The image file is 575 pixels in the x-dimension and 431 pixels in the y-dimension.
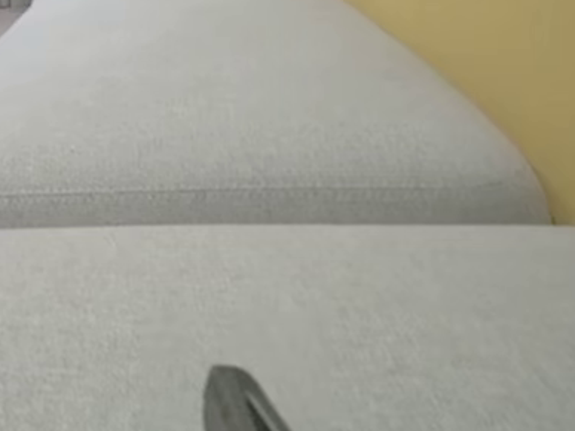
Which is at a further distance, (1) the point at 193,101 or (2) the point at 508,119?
(2) the point at 508,119

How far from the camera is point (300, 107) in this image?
2.169 feet

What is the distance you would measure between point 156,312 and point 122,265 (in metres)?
0.06

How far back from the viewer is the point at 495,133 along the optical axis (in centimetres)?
69.6

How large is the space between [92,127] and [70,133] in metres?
0.02

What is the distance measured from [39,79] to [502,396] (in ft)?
1.91

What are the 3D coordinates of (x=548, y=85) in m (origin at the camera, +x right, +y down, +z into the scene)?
(0.201, -0.101, 0.709)

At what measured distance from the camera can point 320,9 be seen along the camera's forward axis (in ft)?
3.46

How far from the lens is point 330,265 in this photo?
374 millimetres

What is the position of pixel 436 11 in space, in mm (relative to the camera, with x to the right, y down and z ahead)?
(159, -232, 988)

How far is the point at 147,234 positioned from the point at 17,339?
0.459 ft

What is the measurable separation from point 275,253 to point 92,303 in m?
0.11

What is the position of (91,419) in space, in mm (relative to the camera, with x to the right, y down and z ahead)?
(-63, 67, 235)

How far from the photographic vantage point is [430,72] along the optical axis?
0.82 m

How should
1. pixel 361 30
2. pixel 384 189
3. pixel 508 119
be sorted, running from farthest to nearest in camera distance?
pixel 361 30, pixel 508 119, pixel 384 189

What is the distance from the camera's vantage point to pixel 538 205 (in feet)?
2.09

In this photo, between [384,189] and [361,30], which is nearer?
[384,189]

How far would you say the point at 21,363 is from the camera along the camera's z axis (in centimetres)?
25.9

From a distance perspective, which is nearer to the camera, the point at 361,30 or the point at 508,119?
the point at 508,119

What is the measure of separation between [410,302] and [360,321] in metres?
0.03

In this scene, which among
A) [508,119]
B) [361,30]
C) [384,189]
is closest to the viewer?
[384,189]

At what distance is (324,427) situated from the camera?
25.0cm

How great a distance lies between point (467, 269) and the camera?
1.244ft
